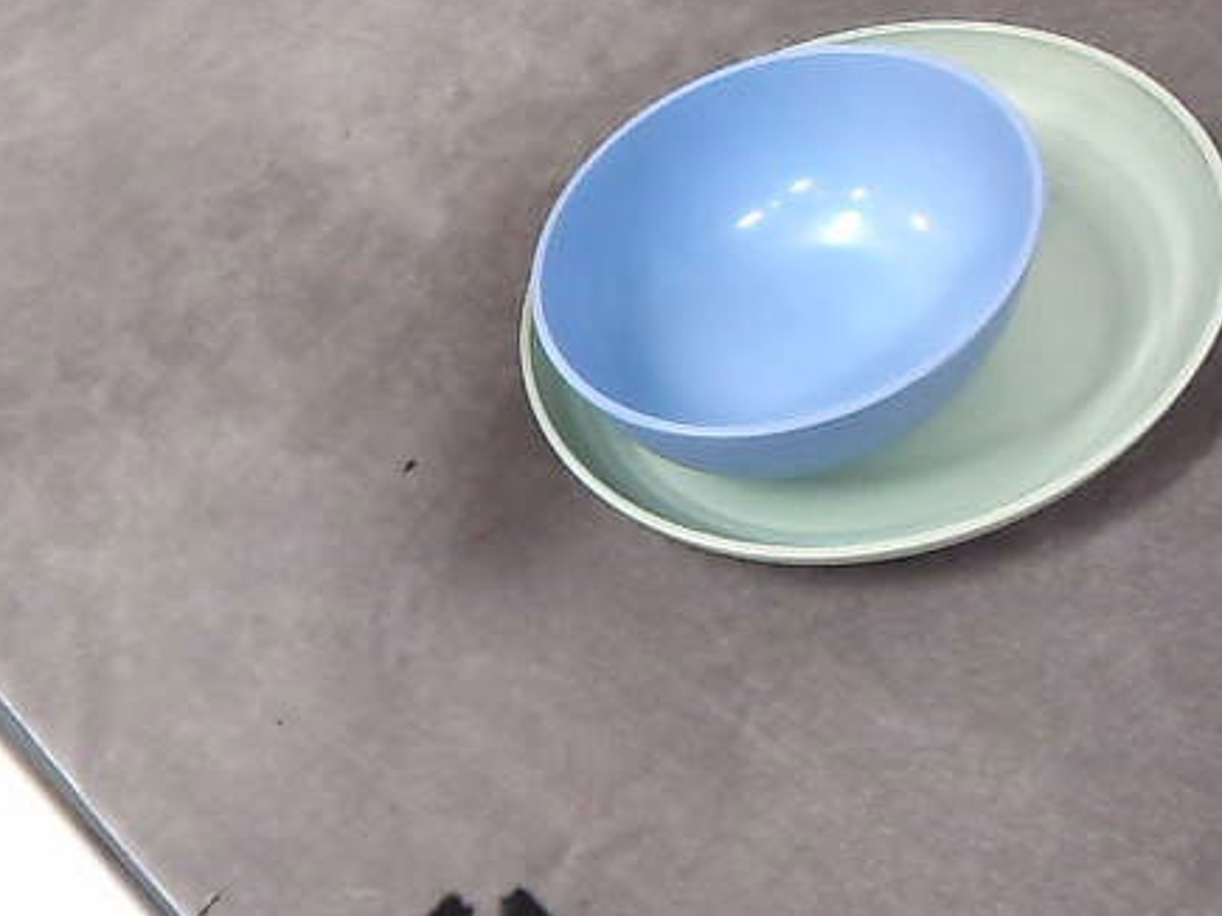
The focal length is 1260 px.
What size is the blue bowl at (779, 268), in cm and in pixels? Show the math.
Real size ≈ 13.5 cm
Edge pixels: (639, 440), (940, 63)
Apparent size = √((940 − 639)² + (440 − 63)²) = 482 px
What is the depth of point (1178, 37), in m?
0.40
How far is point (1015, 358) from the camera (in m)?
0.36
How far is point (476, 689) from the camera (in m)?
0.38
